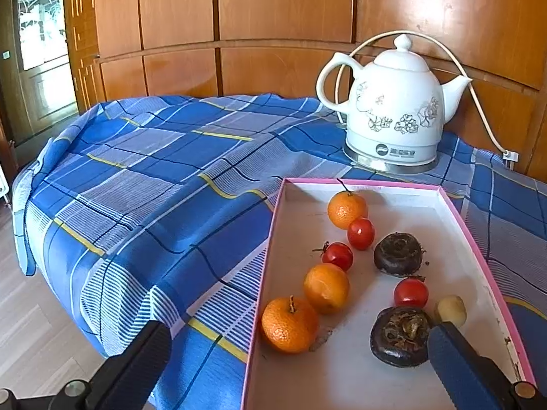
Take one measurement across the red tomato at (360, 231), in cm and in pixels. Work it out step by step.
Physical span ≈ 3.0 cm
Edges: (360, 218), (360, 250)
Apparent span = 250 - 218 = 32 px
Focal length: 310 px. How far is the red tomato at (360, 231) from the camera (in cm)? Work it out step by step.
Distance from the camera = focal length × physical span / apparent span = 310 × 3.0 / 32 = 29.1 cm
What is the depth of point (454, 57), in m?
0.403
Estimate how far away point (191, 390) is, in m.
0.188
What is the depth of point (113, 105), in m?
0.650
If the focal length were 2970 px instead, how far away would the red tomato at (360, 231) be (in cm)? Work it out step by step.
Distance from the camera = focal length × physical span / apparent span = 2970 × 3.0 / 32 = 278.4 cm
